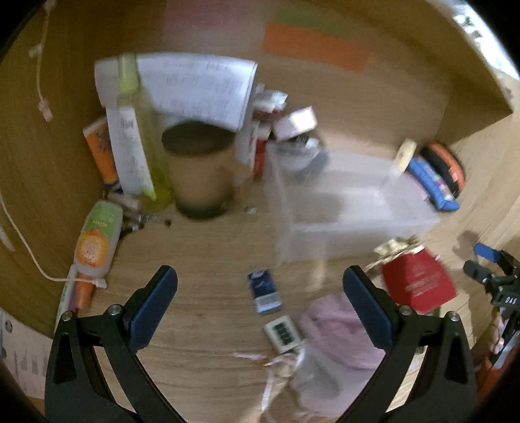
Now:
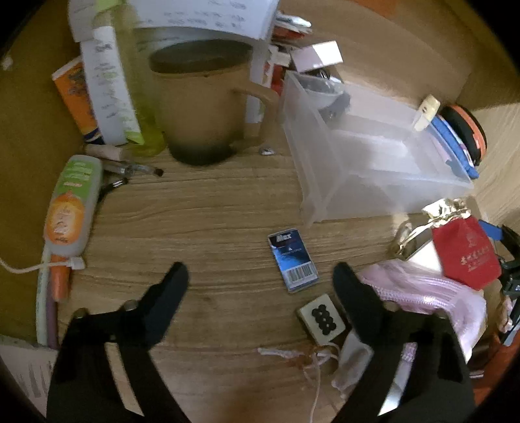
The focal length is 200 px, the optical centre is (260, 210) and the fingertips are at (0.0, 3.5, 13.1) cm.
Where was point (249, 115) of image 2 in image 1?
[237, 180]
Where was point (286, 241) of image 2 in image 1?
[259, 278]
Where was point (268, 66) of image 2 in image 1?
[252, 139]
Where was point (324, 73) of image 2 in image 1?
[303, 136]
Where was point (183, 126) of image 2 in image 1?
[186, 191]
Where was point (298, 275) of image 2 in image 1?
[266, 301]
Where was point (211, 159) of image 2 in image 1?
[206, 215]
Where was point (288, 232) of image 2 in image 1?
[261, 271]
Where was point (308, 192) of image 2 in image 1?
[278, 242]
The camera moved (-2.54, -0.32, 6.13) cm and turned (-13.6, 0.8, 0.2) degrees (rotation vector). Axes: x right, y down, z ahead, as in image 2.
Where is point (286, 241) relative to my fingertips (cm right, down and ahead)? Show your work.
Same point in image 1: (259, 278)
Lens distortion: small
With the camera's turn undone = (259, 278) rotated by (13.6, -0.8, -0.2) degrees = (256, 228)
Shift in x = 256 - 286 = -30 px
Pixels from centre = 256 - 260 = -4 px
Depth = (focal length × move right - pixels from centre × move ahead) / shift = (200 × (-2.54) - (-4) × 6.13) / (-30) = (-508 - (-24.52)) / (-30) = -483.48 / (-30) = 16.1 cm
Right of the camera = (x - centre x) × depth / focal length = (286 - 260) × 16.1 / 200 = 2.1 cm
Down from the camera = (y - centre y) × depth / focal length = (241 - 210) × 16.1 / 200 = 2.5 cm
From the fingertips = (right, down, depth) - fingertips = (2.1, 2.5, 16.1) - (0.0, 3.5, 13.1) = (2.1, -1.0, 3.0) cm
Would the fingertips close on that exact spot? no
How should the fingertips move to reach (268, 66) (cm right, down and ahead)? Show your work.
Same point in image 1: (252, 139)
Lens distortion: too large to triangulate
Estimated depth ≈ 18.4 cm
Right of the camera ≈ 1.0 cm
Down from the camera ≈ -16.2 cm
From the fingertips = (right, down, depth) - fingertips = (1.0, -16.2, 18.4) - (0.0, 3.5, 13.1) = (1.0, -19.7, 5.3) cm
Would the fingertips close on that exact spot? no
